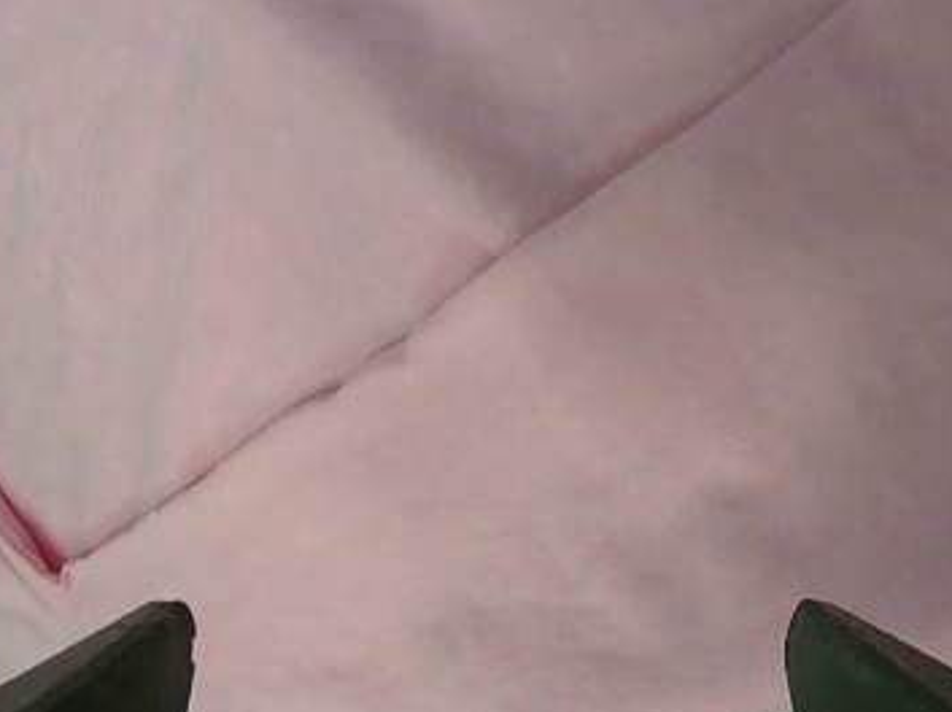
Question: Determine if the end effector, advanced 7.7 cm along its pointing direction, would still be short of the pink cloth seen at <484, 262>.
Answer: Yes.

